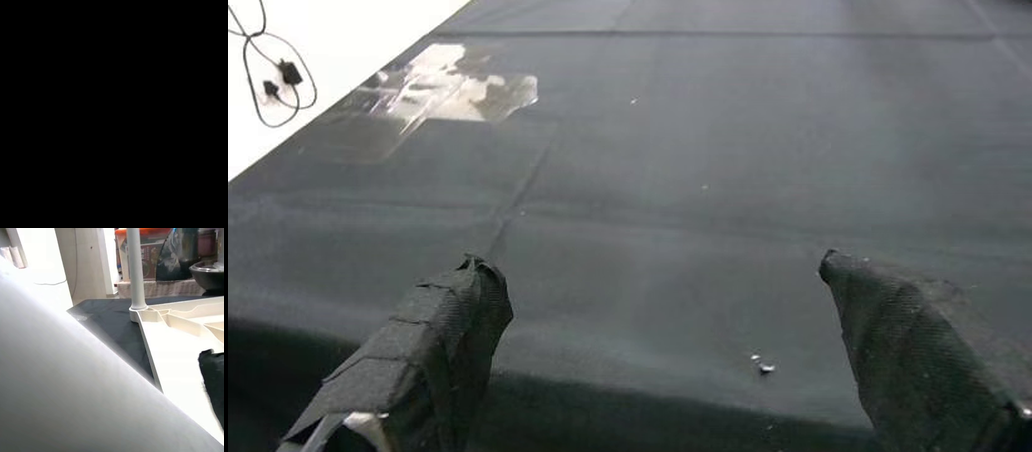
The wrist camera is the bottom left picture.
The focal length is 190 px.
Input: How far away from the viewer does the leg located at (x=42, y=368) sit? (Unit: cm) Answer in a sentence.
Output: Relative to the camera, the leg located at (x=42, y=368) sits at a depth of 6.2 cm.
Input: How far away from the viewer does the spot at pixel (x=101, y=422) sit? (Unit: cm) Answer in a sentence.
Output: Relative to the camera, the spot at pixel (x=101, y=422) sits at a depth of 5.7 cm.
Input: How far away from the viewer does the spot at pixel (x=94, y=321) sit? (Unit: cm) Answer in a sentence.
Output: Relative to the camera, the spot at pixel (x=94, y=321) sits at a depth of 56.4 cm.
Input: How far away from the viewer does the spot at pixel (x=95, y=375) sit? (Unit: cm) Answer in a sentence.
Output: Relative to the camera, the spot at pixel (x=95, y=375) sits at a depth of 5.9 cm.
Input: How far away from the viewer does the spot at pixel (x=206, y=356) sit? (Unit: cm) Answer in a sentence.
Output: Relative to the camera, the spot at pixel (x=206, y=356) sits at a depth of 8.8 cm.
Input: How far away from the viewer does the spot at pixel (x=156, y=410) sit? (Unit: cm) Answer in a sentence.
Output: Relative to the camera, the spot at pixel (x=156, y=410) sits at a depth of 6.3 cm.
